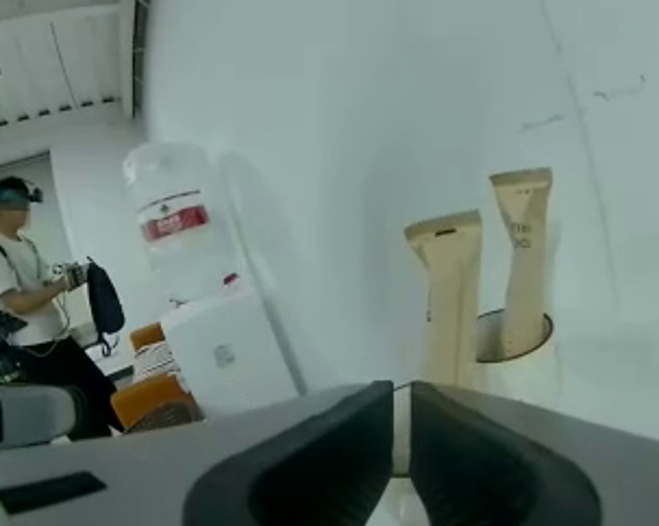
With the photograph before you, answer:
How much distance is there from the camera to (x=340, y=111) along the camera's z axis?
17.56 inches

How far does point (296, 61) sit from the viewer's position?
0.498 m

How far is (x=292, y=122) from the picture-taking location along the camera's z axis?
1.876 feet

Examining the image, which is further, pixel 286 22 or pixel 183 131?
pixel 183 131

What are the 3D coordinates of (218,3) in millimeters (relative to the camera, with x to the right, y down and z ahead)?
(-328, -669, 723)

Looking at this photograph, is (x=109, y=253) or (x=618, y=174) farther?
(x=109, y=253)

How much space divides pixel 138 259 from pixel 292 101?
3.350 meters

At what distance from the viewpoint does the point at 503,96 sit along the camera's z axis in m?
0.243

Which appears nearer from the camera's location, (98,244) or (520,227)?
(520,227)

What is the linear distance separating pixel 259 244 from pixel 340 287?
385 millimetres

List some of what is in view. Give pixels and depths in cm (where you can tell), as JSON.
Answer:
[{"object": "person", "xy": [25, 294]}, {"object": "cup", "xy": [518, 342], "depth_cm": 21.6}]

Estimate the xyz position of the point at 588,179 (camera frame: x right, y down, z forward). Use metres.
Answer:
(0.207, -0.064, 0.207)

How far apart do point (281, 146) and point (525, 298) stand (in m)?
0.550

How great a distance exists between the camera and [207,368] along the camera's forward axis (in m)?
0.913

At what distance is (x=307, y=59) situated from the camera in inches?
18.61

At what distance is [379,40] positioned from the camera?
1.109 feet

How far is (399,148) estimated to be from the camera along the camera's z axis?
376 mm

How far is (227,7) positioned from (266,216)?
53.5cm
